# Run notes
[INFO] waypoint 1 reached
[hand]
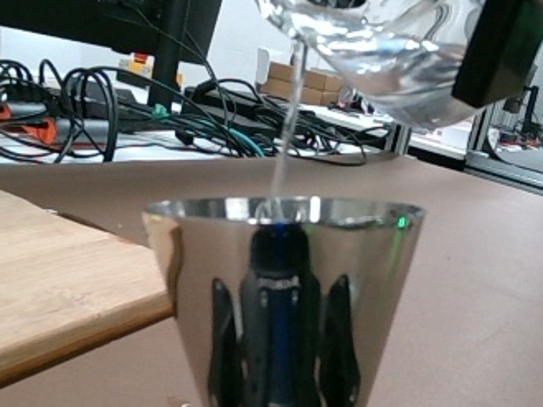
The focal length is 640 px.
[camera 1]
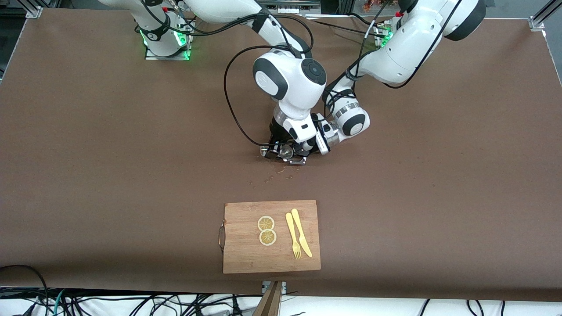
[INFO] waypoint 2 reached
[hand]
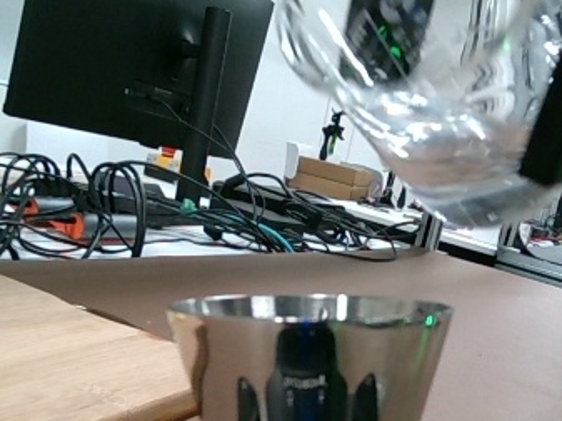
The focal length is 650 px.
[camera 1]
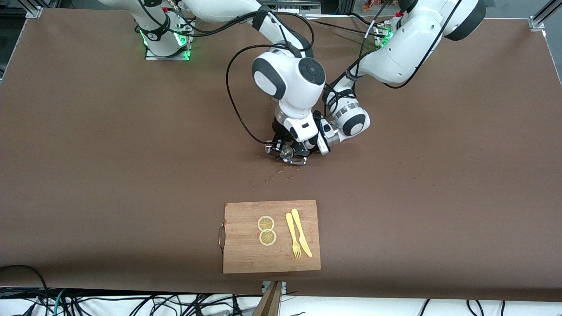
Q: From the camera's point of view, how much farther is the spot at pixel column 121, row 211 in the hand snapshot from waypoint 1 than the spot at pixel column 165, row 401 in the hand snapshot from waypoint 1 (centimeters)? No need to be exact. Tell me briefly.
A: Roughly 26 cm farther from the camera.
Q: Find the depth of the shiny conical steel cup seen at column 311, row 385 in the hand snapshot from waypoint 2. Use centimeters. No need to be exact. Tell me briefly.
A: Roughly 8 cm from the viewpoint.
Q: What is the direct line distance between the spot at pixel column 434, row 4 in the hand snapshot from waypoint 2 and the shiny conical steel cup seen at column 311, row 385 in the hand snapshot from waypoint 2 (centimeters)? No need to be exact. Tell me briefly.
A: approx 21 cm
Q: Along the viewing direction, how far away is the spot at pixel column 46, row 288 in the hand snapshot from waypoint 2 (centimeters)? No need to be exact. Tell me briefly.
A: About 54 cm from the camera.
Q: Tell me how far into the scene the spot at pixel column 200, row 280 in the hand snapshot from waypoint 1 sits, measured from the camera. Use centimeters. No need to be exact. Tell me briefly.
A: Somewhere near 9 cm.
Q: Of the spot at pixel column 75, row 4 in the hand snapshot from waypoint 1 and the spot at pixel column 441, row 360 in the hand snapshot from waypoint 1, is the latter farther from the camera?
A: no
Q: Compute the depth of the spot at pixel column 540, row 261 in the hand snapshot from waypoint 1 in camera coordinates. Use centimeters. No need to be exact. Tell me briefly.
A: 69 cm from the camera.
